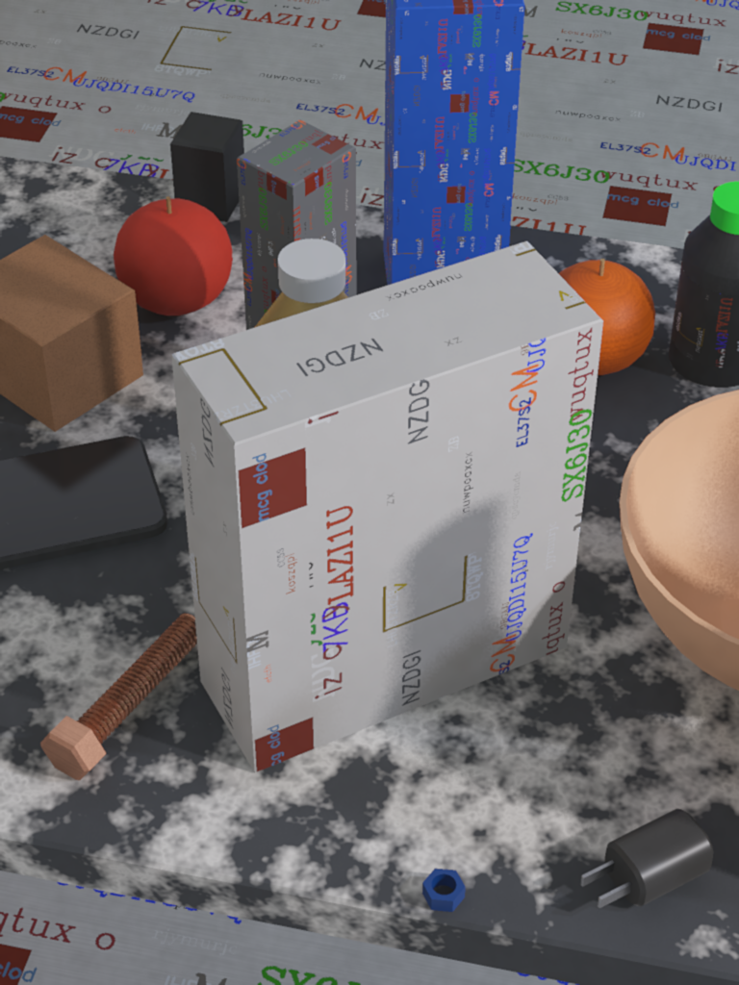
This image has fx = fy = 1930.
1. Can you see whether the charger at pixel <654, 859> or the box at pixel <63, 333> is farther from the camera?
box
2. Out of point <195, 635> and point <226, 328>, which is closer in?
point <195, 635>
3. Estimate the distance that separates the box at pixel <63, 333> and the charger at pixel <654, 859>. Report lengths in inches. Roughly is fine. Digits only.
16
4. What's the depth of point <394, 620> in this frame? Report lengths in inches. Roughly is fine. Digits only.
34
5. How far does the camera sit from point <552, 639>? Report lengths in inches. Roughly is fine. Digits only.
37
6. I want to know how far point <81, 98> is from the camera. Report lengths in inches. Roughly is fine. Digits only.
94
